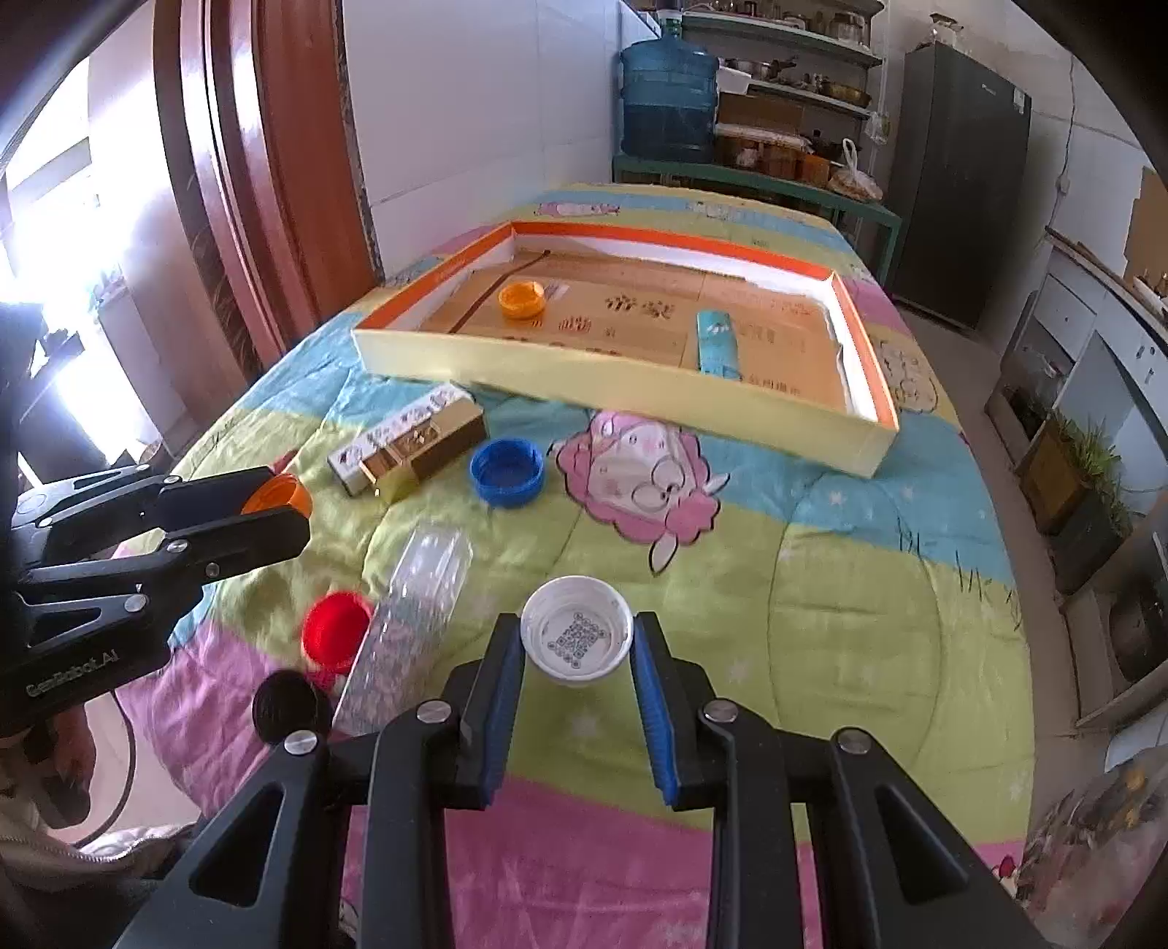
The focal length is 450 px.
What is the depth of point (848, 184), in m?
0.797
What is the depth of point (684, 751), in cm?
7.0
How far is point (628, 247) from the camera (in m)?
0.348
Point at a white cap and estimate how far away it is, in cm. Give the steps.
Position in the image: (574, 624)
Endpoints: (541, 586), (612, 670)
Size in the image = √((612 − 541)² + (670 − 586)²) = 110 px
Real size ≈ 3.0 cm
Depth = focal length × real size ÷ size in the image = 450 × 3.0 ÷ 110 = 12.3 cm
